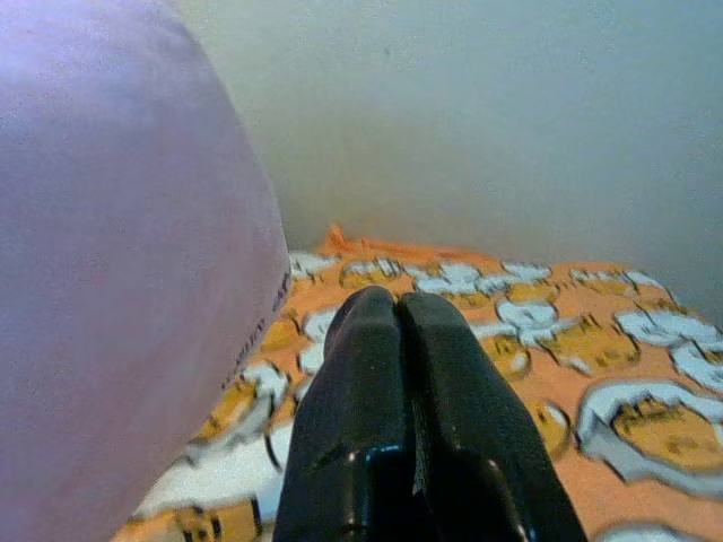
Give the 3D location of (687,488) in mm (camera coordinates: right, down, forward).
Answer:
(286, 195, 401)

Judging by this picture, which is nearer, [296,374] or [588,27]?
[296,374]

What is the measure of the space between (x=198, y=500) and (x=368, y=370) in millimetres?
436

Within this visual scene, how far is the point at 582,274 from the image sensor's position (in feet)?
2.992

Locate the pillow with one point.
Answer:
(114, 283)

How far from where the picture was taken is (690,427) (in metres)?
0.477

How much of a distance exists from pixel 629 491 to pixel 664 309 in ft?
1.525

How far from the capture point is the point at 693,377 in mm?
569

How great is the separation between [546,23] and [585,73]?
0.127 m

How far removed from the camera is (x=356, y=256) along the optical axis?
1.087m

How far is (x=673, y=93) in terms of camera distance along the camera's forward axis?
88.2 centimetres

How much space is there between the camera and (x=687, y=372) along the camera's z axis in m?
0.581

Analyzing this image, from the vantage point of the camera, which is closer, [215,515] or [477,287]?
[215,515]

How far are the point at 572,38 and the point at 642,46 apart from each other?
0.128 m

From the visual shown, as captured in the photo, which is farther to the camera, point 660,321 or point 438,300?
point 660,321

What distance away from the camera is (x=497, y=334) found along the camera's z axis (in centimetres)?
70.7

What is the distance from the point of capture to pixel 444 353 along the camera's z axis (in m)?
0.068

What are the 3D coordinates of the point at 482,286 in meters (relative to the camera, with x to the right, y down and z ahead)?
(0.234, 0.040, 0.887)
